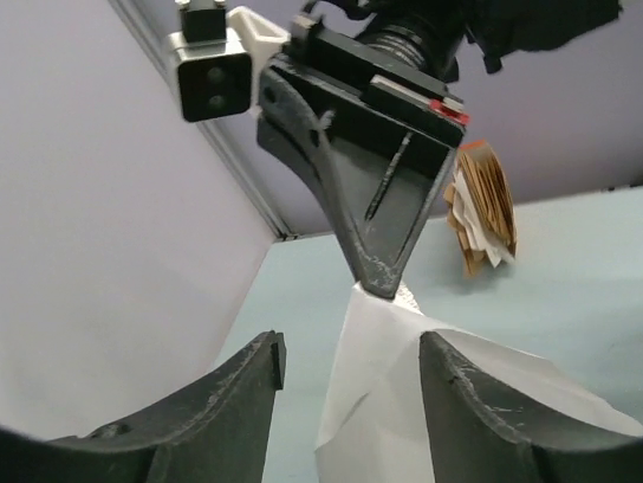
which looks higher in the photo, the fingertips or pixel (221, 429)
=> The fingertips.
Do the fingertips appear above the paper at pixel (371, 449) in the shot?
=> Yes.
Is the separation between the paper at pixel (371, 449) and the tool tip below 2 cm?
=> No.
